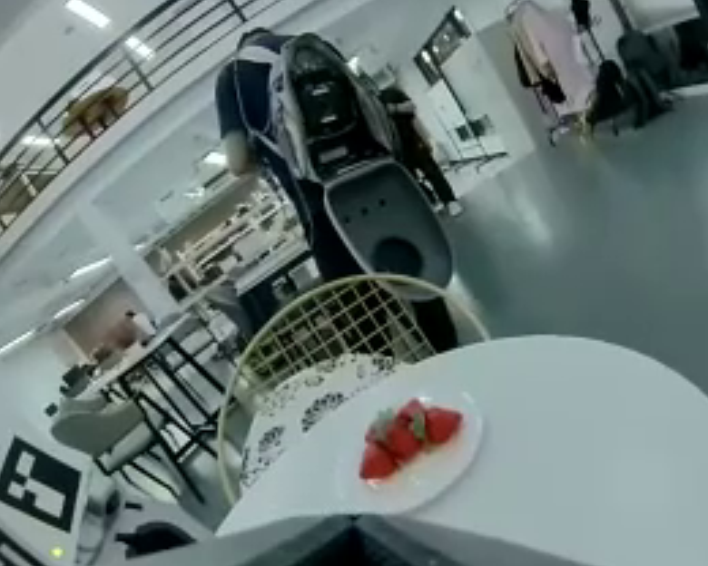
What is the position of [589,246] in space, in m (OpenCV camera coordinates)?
(1.317, -0.224, 2.118)

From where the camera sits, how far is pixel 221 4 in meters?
4.09

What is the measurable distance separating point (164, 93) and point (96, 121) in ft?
3.63

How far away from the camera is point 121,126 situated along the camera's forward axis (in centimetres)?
400.5

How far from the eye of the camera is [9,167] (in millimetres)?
4223

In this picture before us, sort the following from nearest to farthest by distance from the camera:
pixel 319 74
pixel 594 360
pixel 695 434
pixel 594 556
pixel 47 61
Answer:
pixel 594 556
pixel 695 434
pixel 594 360
pixel 319 74
pixel 47 61

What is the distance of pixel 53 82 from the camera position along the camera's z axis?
13.779ft

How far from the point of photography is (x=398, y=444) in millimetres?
345

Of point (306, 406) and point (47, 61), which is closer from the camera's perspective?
point (306, 406)

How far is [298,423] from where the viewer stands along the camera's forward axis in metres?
0.77

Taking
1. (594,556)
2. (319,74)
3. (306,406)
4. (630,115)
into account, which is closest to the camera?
(594,556)

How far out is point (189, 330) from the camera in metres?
3.09

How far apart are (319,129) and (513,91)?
4192 millimetres

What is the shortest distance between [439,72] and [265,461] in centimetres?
582.5

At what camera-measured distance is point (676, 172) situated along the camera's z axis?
2.11m

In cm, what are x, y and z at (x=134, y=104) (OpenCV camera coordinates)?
(-238.3, -197.8, 406.8)

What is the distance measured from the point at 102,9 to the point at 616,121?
567.7 centimetres

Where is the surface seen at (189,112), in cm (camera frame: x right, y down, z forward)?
(-175.2, -183.5, 411.9)

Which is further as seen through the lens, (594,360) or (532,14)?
(532,14)

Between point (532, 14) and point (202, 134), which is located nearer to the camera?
point (532, 14)

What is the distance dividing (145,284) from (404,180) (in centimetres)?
407.1

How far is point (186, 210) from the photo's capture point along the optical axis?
4678 mm

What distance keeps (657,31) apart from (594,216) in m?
2.15
